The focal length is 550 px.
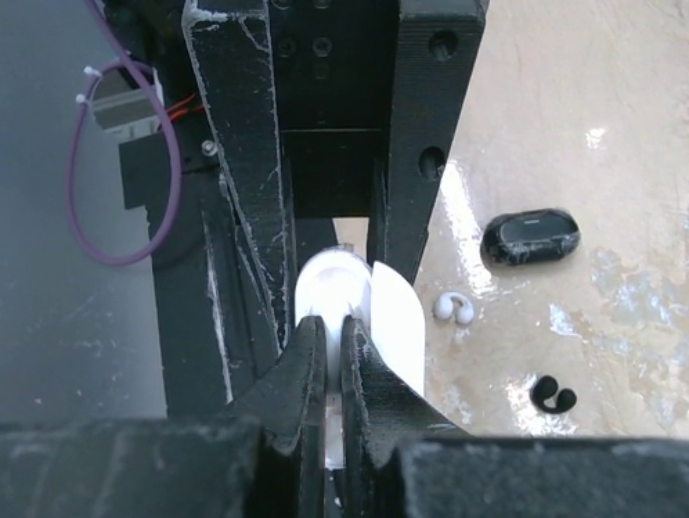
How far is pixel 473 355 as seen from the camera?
0.385 metres

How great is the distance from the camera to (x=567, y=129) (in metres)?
0.432

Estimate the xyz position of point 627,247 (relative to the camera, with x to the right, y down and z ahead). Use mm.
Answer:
(206, -9, 395)

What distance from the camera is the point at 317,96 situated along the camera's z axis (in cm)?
16.4

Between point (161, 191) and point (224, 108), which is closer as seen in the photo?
point (224, 108)

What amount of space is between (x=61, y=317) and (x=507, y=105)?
39.8cm

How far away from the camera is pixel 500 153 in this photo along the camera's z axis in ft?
1.420

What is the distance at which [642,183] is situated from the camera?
410 millimetres

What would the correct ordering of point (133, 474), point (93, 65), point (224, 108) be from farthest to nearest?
1. point (93, 65)
2. point (224, 108)
3. point (133, 474)

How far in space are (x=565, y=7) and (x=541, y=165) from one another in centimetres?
15.6

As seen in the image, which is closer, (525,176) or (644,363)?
(644,363)

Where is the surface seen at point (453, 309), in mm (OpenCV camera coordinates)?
(79, 37, 397)

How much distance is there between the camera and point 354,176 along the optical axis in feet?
0.636

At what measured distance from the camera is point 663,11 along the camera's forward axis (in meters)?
0.456

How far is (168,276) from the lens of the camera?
0.428 m

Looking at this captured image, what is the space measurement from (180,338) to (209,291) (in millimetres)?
41

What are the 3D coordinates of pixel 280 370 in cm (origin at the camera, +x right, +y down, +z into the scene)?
(-1.2, 2.1, 10.1)

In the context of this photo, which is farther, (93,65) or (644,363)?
(93,65)

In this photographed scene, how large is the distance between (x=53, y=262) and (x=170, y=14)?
22.4 cm

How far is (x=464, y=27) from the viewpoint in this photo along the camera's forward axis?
5.25 inches

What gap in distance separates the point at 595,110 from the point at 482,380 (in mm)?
235

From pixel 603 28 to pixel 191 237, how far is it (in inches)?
15.19

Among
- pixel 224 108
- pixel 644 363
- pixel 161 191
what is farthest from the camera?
pixel 161 191
